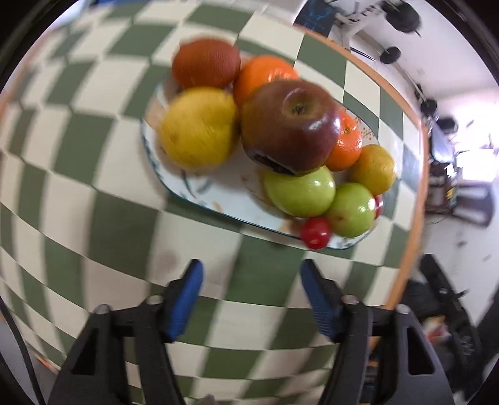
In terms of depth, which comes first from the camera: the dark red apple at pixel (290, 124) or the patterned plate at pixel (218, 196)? the dark red apple
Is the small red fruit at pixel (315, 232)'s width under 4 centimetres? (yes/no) yes
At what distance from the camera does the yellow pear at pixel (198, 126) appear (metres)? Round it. approximately 0.11 metres
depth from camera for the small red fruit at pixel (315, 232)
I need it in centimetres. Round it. approximately 15 centimetres
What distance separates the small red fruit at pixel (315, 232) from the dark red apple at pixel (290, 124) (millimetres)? approximately 92 millimetres
